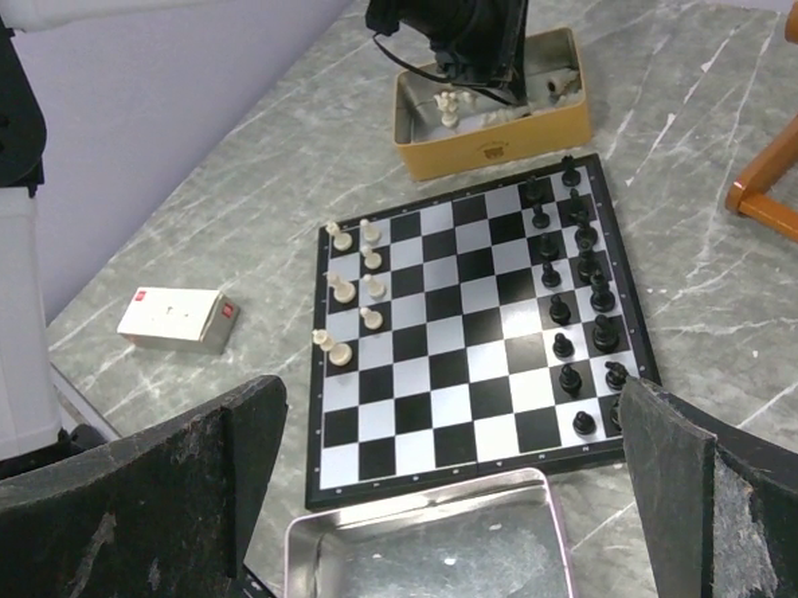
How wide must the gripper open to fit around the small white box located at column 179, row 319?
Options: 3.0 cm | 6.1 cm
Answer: 6.1 cm
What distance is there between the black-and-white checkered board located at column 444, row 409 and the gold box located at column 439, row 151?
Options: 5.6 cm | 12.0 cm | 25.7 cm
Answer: 25.7 cm
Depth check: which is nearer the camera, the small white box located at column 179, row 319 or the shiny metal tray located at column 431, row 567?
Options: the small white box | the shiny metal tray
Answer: the shiny metal tray
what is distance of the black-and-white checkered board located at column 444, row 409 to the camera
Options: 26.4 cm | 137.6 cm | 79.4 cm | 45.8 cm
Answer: 45.8 cm
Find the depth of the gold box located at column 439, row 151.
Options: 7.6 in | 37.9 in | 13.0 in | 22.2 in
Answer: 22.2 in
